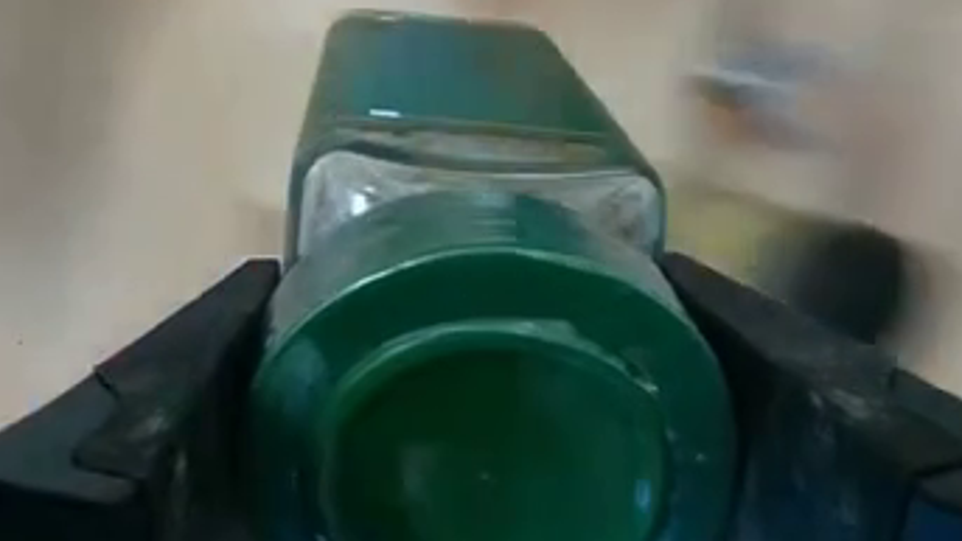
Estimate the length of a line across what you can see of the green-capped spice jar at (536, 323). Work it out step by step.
Actual size ≈ 3.6 cm
Edge pixels: (267, 323), (694, 323)
Size in pixels = 694 − 267 = 427 px
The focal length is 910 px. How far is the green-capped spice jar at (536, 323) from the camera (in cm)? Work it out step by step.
Depth = focal length × actual size / size in pixels = 910 × 3.6 / 427 = 7.7 cm
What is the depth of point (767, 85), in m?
0.371
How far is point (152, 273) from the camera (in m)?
0.333
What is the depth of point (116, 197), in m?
0.328
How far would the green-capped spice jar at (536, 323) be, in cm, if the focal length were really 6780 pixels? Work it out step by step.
Depth = focal length × actual size / size in pixels = 6780 × 3.6 / 427 = 57.2 cm
